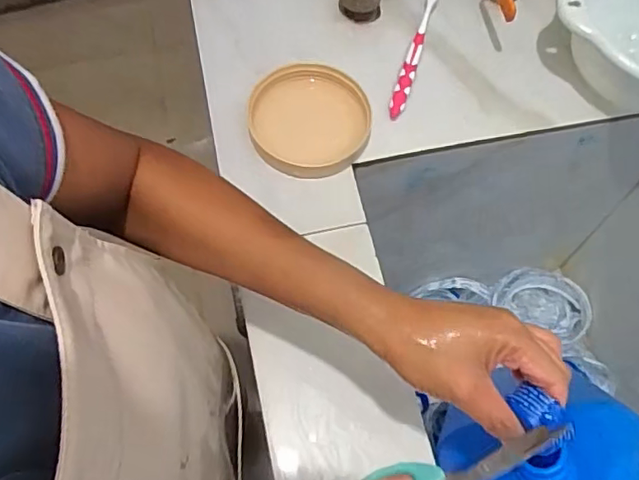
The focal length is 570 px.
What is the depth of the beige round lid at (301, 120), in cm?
56.5
